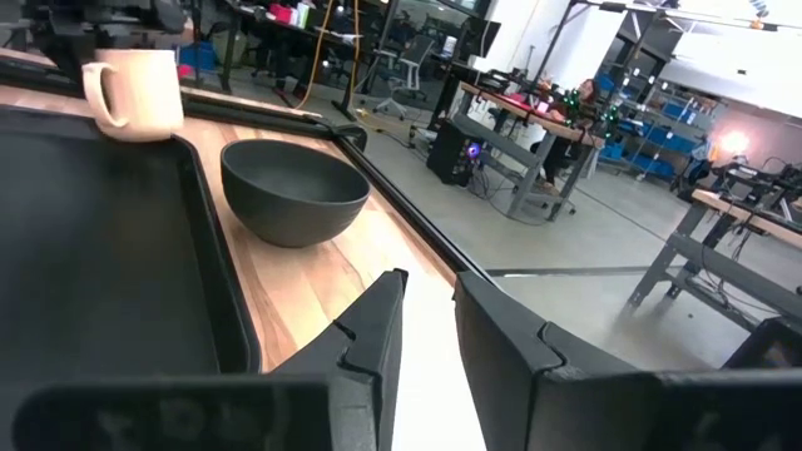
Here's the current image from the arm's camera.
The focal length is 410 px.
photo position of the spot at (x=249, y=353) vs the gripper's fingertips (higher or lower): lower
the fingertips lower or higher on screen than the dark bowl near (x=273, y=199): lower
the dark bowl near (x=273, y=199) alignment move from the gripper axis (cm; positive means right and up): -11.6, -4.4
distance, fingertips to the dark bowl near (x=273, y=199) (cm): 26.5
